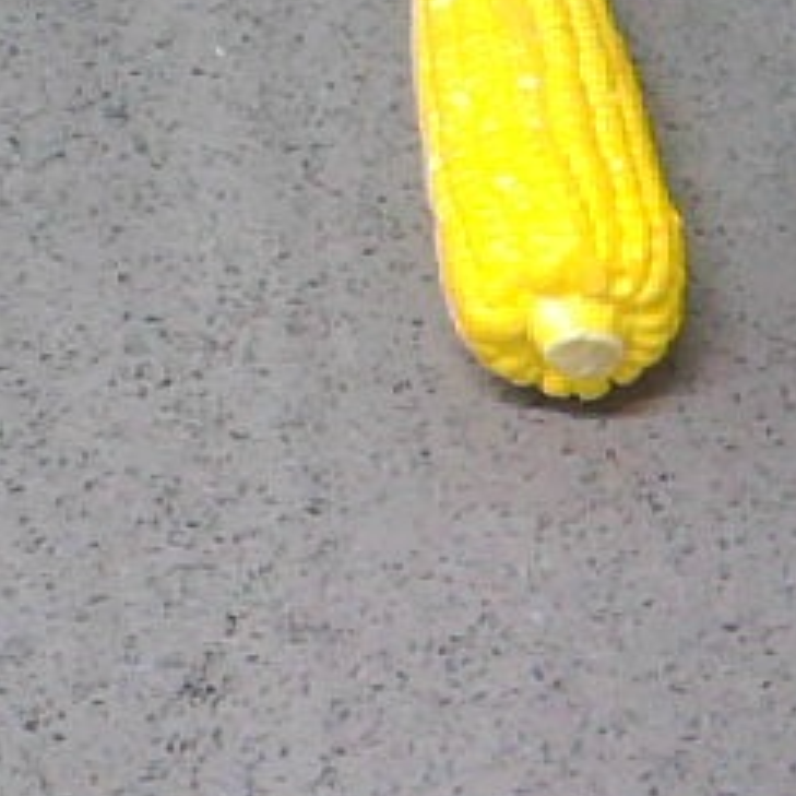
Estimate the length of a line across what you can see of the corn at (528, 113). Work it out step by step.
Actual size ≈ 4.7 cm
Endpoints: (422, 130), (639, 97)
Size in pixels = √((639 - 422)² + (130 - 97)²) = 219 px
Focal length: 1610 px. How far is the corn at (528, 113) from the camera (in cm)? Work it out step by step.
Distance = focal length × actual size / size in pixels = 1610 × 4.7 / 219 = 34.6 cm
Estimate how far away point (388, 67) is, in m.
0.409
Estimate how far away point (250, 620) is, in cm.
31.4
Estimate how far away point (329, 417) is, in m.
0.344
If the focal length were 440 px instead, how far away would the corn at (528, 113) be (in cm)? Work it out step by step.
Distance = focal length × actual size / size in pixels = 440 × 4.7 / 219 = 9.4 cm
